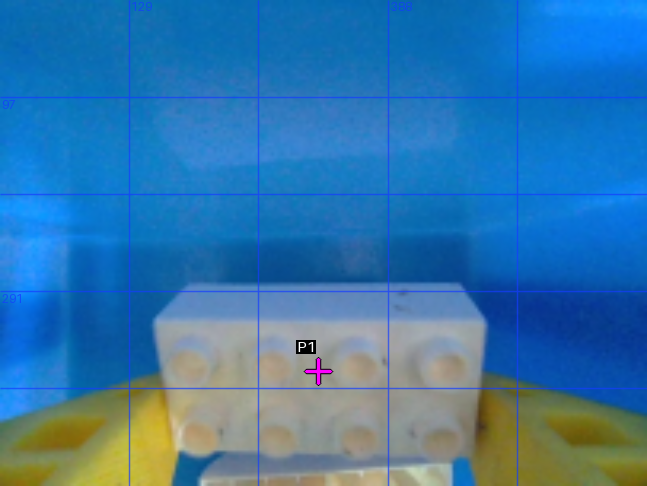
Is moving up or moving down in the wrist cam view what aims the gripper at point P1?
up
